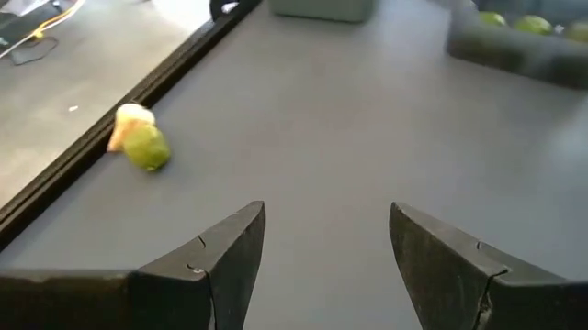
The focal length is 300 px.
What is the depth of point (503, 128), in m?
0.33
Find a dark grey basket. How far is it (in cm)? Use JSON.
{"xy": [546, 58], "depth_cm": 33.4}
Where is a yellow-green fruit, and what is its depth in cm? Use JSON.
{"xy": [145, 147], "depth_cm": 33.1}
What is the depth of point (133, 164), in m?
0.36
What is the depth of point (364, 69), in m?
0.41
